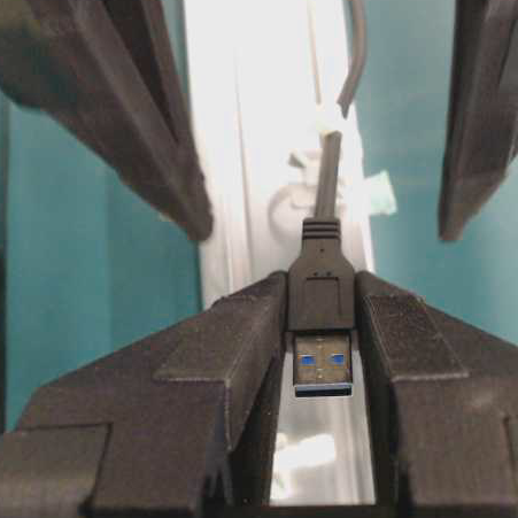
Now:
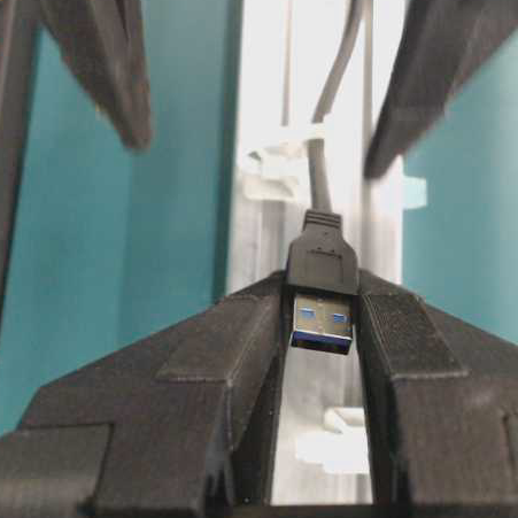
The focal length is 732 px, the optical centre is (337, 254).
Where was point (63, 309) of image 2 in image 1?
out of view
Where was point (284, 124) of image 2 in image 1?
hidden
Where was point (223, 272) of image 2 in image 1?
out of view
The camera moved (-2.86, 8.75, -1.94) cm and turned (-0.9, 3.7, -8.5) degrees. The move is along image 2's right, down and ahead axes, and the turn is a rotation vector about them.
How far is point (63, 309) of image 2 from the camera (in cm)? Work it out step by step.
Same point in image 1: out of view, so can't triangulate
Estimated depth ~ 27.1 cm
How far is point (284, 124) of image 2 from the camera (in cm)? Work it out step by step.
Same point in image 1: hidden, so can't triangulate
Estimated depth ~ 27.3 cm
